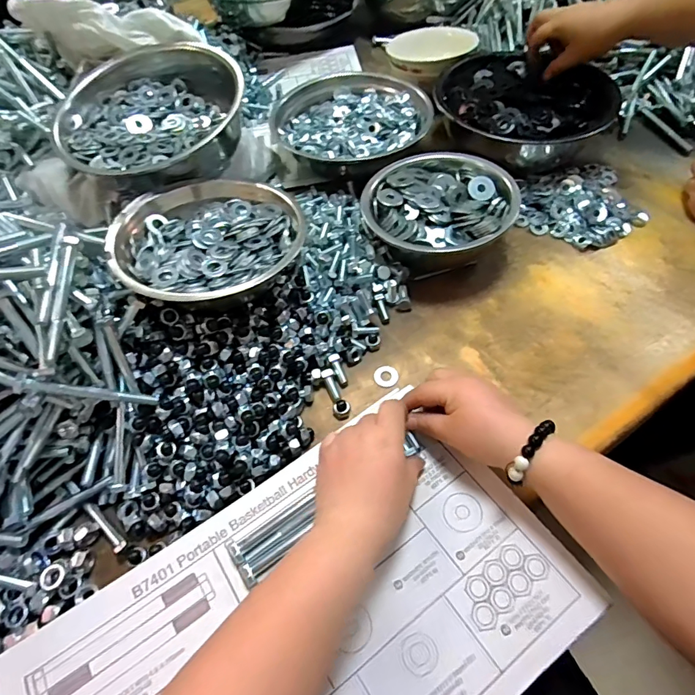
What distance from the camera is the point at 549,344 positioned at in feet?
1.563

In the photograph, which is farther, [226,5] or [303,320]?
[226,5]

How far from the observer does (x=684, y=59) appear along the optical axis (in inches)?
26.67

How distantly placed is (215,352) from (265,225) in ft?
0.458

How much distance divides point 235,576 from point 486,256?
17.15 inches

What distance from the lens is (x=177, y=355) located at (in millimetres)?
412

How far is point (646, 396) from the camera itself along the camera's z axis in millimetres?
437

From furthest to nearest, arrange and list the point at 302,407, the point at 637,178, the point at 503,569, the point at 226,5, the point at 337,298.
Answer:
the point at 226,5, the point at 637,178, the point at 337,298, the point at 302,407, the point at 503,569

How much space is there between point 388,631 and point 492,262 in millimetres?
407

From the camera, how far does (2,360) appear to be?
364 millimetres

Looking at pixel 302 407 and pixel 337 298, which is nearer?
pixel 302 407

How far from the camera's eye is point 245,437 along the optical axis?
15.98 inches

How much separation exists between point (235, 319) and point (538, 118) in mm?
480

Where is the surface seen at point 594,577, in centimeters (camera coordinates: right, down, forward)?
(18.2, 16.9, 33.0)

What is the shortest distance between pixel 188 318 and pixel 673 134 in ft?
2.450

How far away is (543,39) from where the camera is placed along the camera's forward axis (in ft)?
2.077

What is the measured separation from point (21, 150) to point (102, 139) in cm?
13.6

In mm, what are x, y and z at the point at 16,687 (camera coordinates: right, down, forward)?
(-224, 231, 304)

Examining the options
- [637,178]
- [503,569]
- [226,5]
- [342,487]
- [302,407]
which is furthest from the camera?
[226,5]

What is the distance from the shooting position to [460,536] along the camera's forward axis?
0.351m

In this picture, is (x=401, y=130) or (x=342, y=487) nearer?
(x=342, y=487)

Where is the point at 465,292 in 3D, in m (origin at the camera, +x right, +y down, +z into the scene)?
(0.138, -0.065, 0.523)

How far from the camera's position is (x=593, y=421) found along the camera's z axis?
16.62 inches
